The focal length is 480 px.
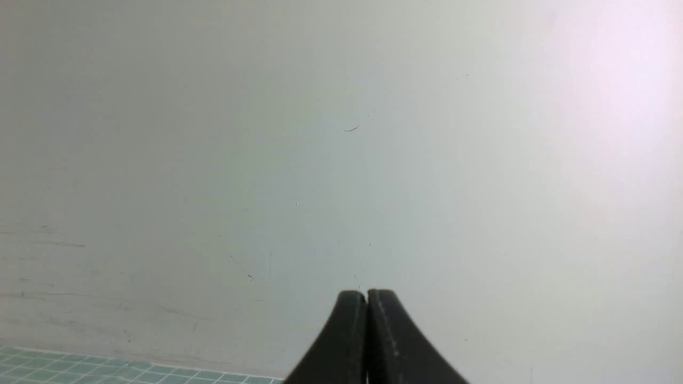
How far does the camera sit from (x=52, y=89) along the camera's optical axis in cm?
81.5

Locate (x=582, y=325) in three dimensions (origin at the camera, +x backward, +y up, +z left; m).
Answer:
(-0.778, -0.200, -0.368)

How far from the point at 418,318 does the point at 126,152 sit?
0.564 metres

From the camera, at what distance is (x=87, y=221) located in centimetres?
85.1

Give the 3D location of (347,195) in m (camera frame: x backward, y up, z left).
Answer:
(-0.786, 0.009, 0.007)

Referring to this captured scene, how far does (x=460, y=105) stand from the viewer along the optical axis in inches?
29.14

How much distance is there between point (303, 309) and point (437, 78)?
44.1 centimetres

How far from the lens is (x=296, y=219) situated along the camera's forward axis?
0.804m

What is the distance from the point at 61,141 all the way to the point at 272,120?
372 mm

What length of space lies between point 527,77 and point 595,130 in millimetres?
128

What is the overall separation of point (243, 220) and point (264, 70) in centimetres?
24.9

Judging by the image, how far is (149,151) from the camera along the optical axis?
0.812 metres

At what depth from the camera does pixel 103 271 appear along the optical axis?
0.868 meters

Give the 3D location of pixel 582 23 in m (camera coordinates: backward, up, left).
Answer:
(-0.698, 0.255, -0.332)

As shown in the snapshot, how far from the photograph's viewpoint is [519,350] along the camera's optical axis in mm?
801

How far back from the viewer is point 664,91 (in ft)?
2.299

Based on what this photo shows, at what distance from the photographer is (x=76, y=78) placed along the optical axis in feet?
2.645

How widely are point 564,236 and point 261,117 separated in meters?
0.513
